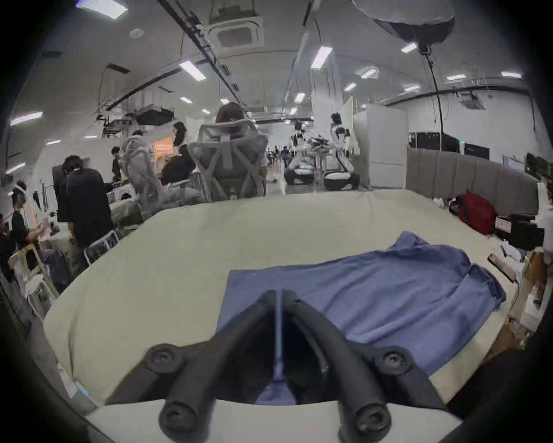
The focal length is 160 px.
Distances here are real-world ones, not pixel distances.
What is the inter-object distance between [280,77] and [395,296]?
7.92 meters

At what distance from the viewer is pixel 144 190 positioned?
113.3cm

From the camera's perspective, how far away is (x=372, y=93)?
4.92m

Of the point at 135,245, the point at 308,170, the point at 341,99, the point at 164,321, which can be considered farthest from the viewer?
the point at 341,99

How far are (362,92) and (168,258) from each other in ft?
27.24

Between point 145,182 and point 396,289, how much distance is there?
170.7 cm

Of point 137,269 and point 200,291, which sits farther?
point 137,269

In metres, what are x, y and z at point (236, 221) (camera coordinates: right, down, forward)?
(-0.183, -0.004, 0.725)

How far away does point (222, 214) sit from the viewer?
0.82 metres

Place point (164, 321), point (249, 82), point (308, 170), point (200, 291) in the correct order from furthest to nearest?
1. point (249, 82)
2. point (308, 170)
3. point (200, 291)
4. point (164, 321)

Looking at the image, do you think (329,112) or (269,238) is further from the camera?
(329,112)

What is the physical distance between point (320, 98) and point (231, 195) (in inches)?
227.82

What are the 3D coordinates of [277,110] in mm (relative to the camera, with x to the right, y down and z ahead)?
(37, -5115, 6377)

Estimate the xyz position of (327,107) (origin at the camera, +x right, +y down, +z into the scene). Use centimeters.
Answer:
(177.4, -407.1, 472.0)

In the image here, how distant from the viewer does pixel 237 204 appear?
969 millimetres

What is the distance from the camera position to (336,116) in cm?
254.3

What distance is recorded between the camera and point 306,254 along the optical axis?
446 mm

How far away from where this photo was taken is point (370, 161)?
2746mm

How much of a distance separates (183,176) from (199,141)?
0.84 metres

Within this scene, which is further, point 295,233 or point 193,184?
point 193,184

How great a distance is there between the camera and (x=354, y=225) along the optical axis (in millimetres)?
581

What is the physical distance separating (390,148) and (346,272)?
3.43 metres

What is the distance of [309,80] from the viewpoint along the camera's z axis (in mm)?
4864
